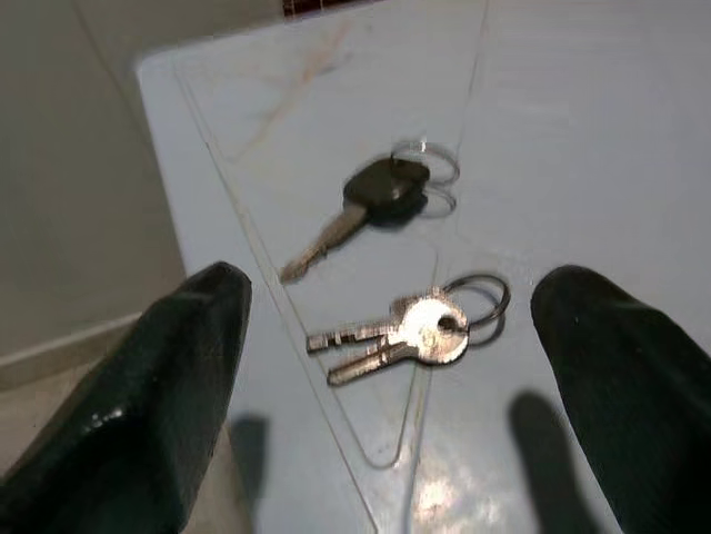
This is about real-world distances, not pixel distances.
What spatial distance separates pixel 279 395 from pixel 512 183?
13.5 centimetres

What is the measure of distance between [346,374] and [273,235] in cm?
7.5

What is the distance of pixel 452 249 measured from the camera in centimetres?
17.4

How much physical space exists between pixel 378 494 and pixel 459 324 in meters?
0.06

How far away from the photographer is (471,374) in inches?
5.40

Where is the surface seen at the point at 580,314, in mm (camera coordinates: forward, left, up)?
(82, -42, -10)

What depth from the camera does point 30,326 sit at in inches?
36.31

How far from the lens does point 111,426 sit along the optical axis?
0.06 meters

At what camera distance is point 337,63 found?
0.31 meters

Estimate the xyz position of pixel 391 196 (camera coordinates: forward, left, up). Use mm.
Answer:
(181, -16, 26)

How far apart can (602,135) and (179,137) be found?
22.6 centimetres

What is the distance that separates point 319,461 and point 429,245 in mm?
90

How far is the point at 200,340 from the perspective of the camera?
72 millimetres

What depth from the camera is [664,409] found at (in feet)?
0.20

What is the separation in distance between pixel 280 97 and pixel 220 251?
0.14 meters

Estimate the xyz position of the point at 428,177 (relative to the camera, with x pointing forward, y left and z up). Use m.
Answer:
(0.189, -0.032, 0.035)

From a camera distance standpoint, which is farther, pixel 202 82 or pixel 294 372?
pixel 202 82

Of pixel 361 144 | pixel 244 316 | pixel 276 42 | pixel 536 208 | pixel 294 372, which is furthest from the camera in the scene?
pixel 276 42

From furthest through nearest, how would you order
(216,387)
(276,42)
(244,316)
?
(276,42), (244,316), (216,387)

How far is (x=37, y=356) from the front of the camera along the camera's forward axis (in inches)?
37.62

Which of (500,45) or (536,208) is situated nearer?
(536,208)

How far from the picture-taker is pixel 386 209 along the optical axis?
0.18m
